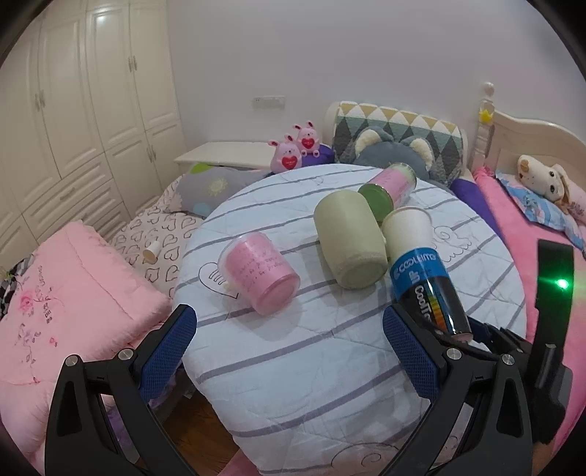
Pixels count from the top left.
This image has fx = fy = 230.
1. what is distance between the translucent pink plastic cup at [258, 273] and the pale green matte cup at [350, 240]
Just about 9.8 centimeters.
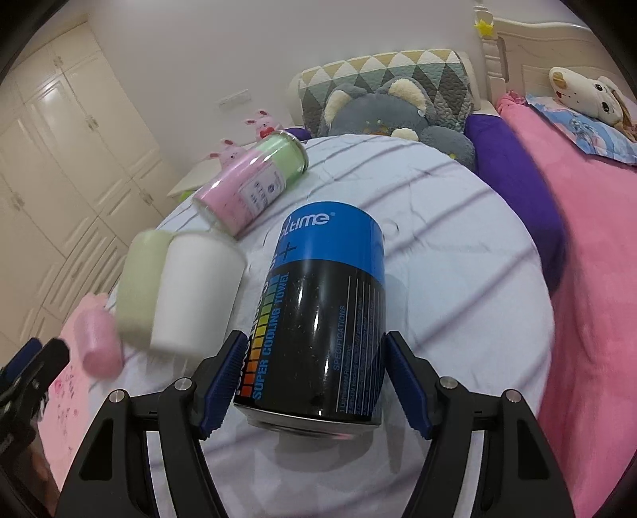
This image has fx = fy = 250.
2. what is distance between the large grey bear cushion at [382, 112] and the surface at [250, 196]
Just about 62.7 centimeters.
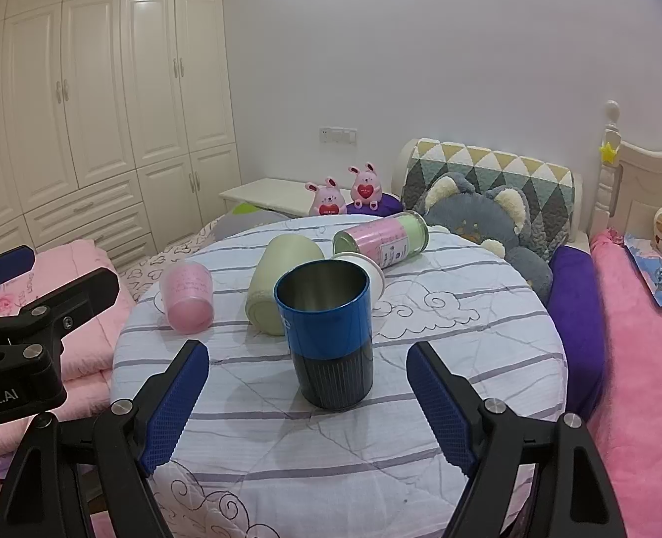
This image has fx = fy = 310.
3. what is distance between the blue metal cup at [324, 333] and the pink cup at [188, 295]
Just about 18.1 centimeters.
